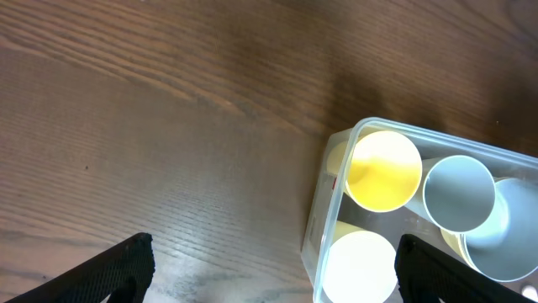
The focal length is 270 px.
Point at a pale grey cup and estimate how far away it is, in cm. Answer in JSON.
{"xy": [452, 200], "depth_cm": 29.7}
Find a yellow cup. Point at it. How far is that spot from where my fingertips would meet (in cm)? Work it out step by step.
Where the fingertips would meet: pixel (268, 248), depth: about 9.5 cm
Yellow cup: pixel (385, 168), depth: about 30.2 cm
Ahead = object depth - fingertip depth = 30.2 - 9.5 = 20.7 cm
Right of the fingertips: about 12.7 cm
Down from the fingertips: about -1.5 cm
Distance = sqrt(ahead^2 + right^2 + down^2) = sqrt(20.7^2 + 12.7^2 + (-1.5)^2) = 24.3 cm
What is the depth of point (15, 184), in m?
0.29
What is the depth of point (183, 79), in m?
0.31
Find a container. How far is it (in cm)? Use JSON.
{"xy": [507, 163], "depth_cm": 27.0}
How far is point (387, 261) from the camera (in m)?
0.26
